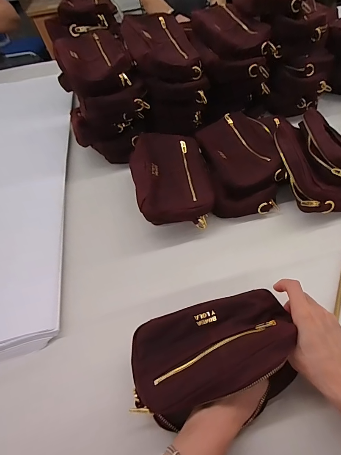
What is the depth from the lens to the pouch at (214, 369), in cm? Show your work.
Edge pixels: (132, 371), (296, 371)
True size parallel to the image plane ≈ 19.4 cm
Size in the image = 296 − 132 = 164 px
Focal length ≈ 290 px
Depth = focal length × true size ÷ size in the image = 290 × 19.4 ÷ 164 = 34.3 cm
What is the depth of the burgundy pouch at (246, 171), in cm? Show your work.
Edge pixels: (231, 114), (254, 214)
True size parallel to the image plane ≈ 20.5 cm
Size in the image = √((254 − 231)² + (214 − 114)²) = 103 px
Depth = focal length × true size ÷ size in the image = 290 × 20.5 ÷ 103 = 57.7 cm
